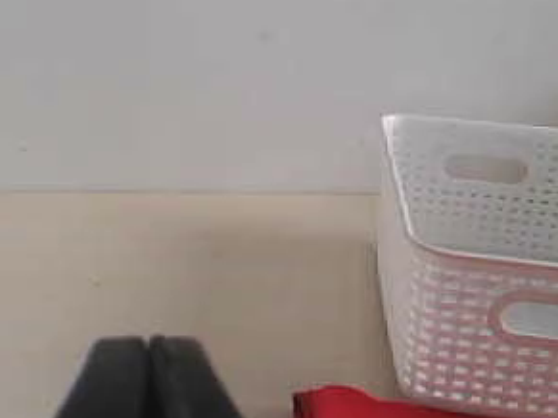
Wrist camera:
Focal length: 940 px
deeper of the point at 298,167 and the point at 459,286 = The point at 298,167
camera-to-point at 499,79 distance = 72.8 cm
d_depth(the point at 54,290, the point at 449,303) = 13.5 cm
